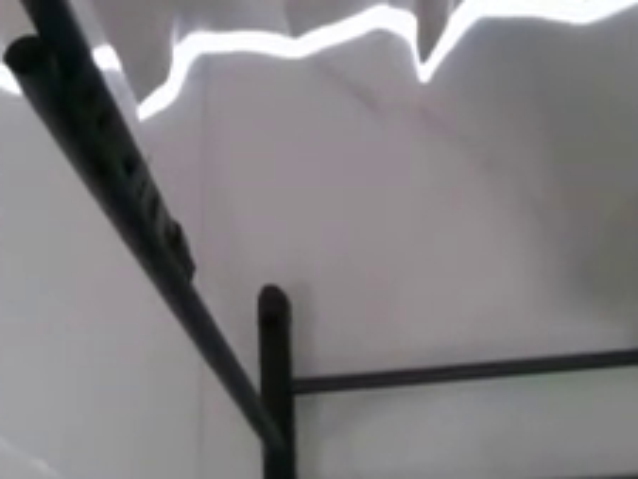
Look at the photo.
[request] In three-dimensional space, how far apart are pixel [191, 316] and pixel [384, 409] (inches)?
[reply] 17.4 in
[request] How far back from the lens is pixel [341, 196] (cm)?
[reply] 120.1 cm
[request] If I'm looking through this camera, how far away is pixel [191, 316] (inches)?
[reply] 27.3 in
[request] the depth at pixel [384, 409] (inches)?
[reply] 42.3 in
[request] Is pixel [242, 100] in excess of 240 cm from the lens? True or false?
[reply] False
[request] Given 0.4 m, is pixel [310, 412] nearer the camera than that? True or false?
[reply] False
